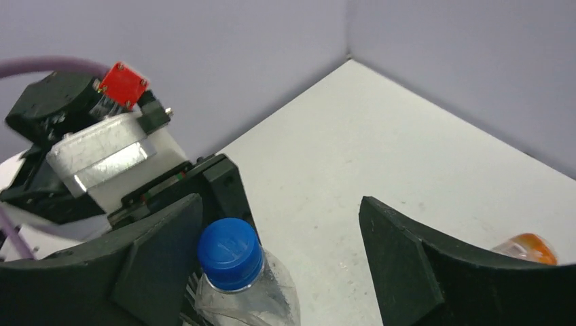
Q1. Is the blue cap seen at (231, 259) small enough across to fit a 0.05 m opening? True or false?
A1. true

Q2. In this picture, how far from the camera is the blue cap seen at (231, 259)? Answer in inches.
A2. I'd estimate 5.4 in.

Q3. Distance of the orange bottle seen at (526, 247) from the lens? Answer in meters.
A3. It's 0.491 m away.

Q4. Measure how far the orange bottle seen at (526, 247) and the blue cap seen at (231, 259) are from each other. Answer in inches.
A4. It's about 22.4 in.

